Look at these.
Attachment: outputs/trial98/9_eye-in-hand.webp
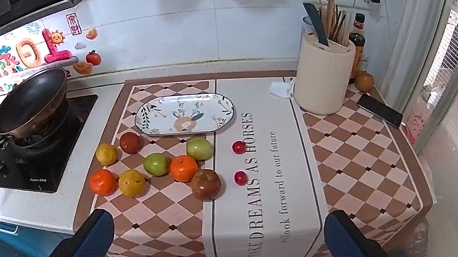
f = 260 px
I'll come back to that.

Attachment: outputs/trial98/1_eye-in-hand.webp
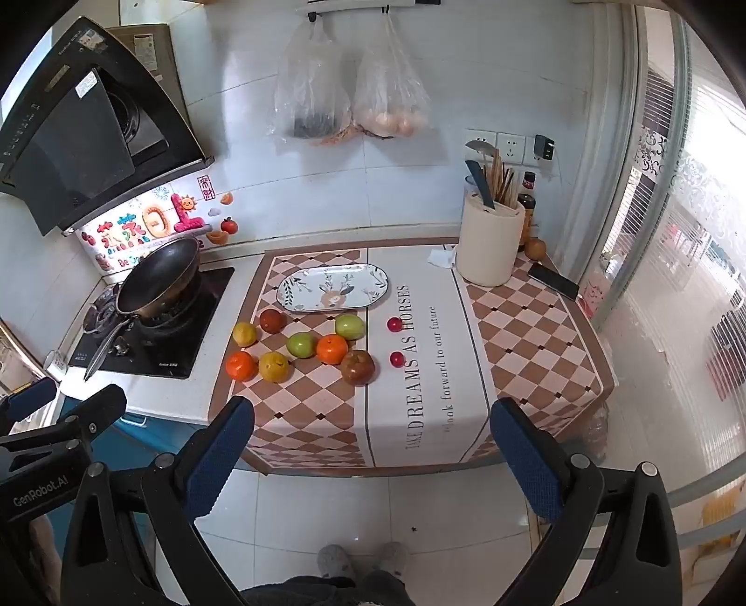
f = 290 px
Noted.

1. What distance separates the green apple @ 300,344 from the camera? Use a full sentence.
The range from the camera to the green apple @ 300,344 is 57.3 centimetres.
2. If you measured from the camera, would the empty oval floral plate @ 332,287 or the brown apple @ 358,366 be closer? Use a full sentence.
Looking at the empty oval floral plate @ 332,287 and the brown apple @ 358,366, what sits nearer the lens is the brown apple.
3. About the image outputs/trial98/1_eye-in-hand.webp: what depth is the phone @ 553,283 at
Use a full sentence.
The distance from the camera to the phone @ 553,283 is 68.0 centimetres.
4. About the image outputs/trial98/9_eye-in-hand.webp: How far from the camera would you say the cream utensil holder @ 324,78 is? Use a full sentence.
The cream utensil holder @ 324,78 is at a depth of 61.8 centimetres.
